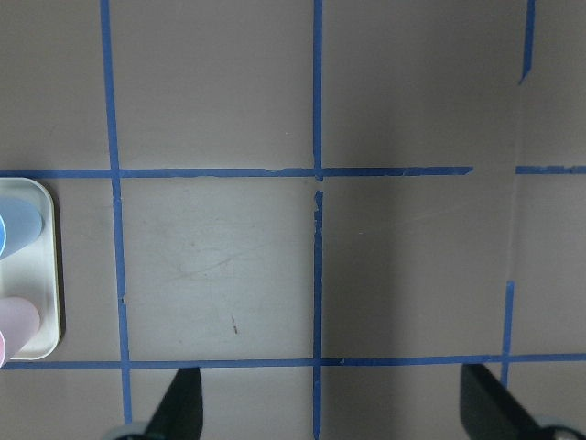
Q1. Measured only along the gripper's pointing direction, how far away from the fingertips is the light blue cup at [21, 222] (millimetres)? No need to be exact.
A1. 297 mm

Q2. To center the light blue cup at [21, 222] on the gripper's axis, what sideways and vertical motion is required (millimetres)? No need to be exact.
A2. left: 309 mm, up: 23 mm

